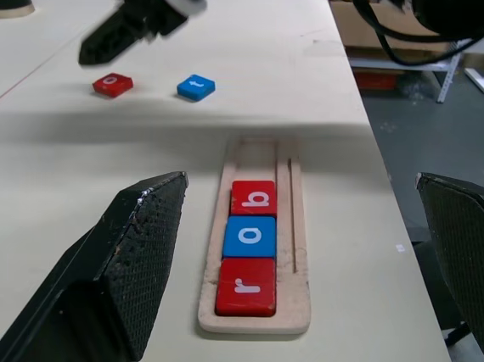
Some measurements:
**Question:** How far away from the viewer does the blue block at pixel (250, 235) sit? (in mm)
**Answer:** 209 mm.

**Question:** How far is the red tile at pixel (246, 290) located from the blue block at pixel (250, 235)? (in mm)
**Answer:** 37 mm.

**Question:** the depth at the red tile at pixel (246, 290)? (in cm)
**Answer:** 18 cm.

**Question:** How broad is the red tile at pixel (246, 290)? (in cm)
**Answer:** 3 cm.

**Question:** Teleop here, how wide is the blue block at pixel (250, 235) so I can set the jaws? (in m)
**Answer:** 0.03 m.

